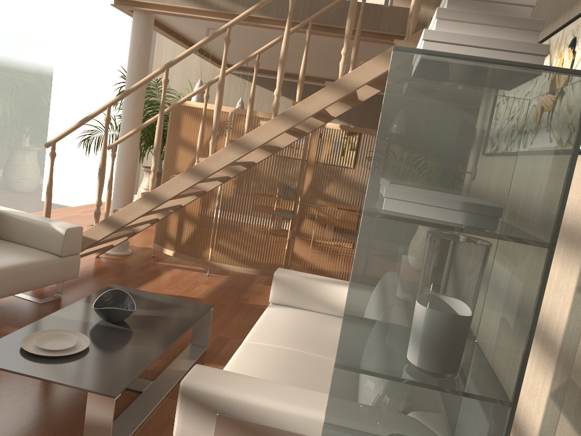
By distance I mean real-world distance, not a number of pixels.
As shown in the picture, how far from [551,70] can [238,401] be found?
1.28m

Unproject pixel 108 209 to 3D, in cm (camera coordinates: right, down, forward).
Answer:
(-176, -8, 486)

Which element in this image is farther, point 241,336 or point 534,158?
point 241,336

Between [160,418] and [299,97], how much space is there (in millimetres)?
2948

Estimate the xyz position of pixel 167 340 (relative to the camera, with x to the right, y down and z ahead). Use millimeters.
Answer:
(-635, 632, 2589)

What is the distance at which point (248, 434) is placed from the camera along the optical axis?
162 centimetres

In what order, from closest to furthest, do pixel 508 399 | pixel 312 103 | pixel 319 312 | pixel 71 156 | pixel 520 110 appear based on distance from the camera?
1. pixel 520 110
2. pixel 508 399
3. pixel 319 312
4. pixel 312 103
5. pixel 71 156

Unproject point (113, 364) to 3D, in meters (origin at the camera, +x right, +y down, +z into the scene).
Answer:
(-0.79, 0.66, 2.25)

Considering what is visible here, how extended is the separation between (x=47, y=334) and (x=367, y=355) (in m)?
1.92

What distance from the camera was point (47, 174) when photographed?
21.7 feet

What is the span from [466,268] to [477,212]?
0.11m

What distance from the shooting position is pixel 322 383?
7.15ft

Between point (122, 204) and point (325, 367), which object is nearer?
point (325, 367)

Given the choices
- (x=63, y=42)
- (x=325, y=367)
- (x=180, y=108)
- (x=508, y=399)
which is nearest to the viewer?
(x=508, y=399)

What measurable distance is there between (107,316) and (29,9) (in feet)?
15.5

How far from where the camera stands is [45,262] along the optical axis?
3.34 metres

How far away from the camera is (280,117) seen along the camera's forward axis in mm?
3546

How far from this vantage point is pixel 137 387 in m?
2.64

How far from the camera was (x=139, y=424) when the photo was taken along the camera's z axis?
91.4 inches

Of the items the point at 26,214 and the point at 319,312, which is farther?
the point at 26,214

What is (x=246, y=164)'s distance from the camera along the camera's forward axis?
434cm

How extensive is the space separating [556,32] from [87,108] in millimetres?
6628

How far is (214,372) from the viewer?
1.74m
